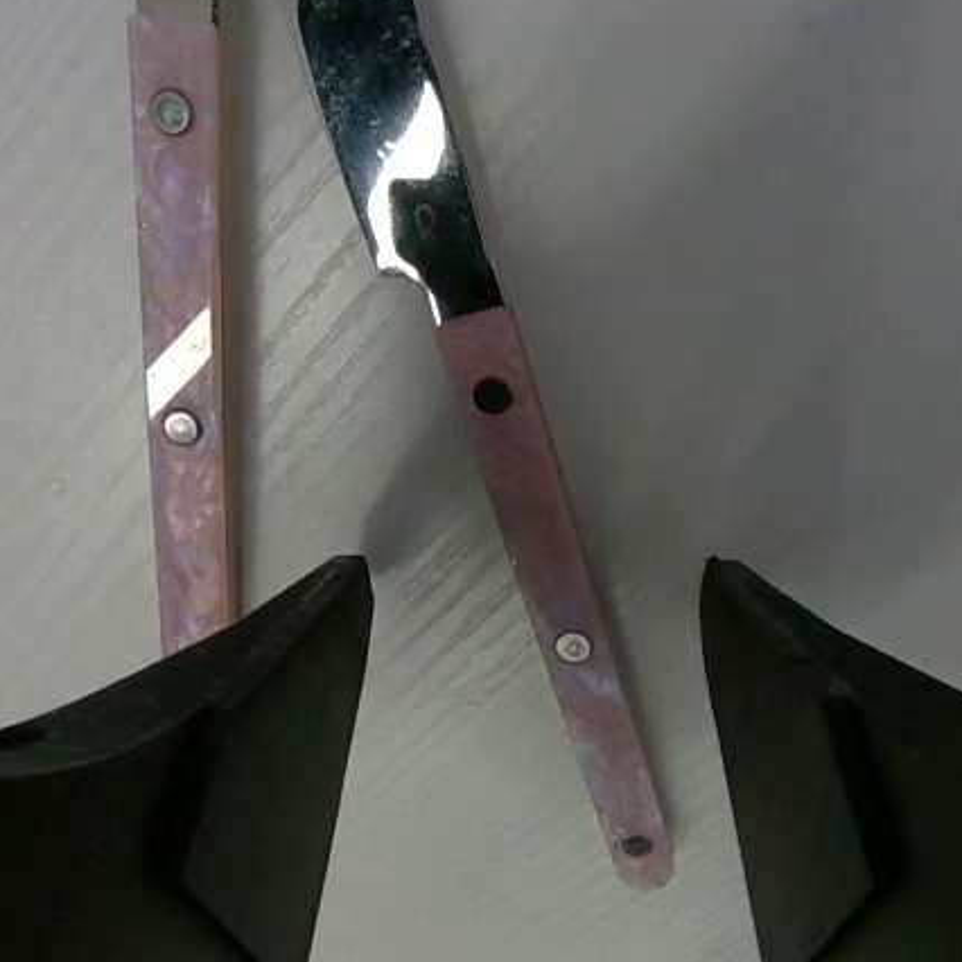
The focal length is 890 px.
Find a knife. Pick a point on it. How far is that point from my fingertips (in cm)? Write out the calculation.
Where the fingertips would meet: at (532, 577), depth: about 14.9 cm
Knife: at (175, 21), depth: about 12.0 cm
Ahead = object depth - fingertip depth = 12.0 - 14.9 = -2.9 cm
Right of the fingertips: about -4.9 cm
Down from the fingertips: about -7.9 cm
Straight-line distance = sqrt(ahead^2 + right^2 + down^2) = sqrt((-2.9)^2 + (-4.9)^2 + (-7.9)^2) = 9.7 cm
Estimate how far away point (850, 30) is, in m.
0.121
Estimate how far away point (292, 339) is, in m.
0.140
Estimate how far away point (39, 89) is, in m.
0.128
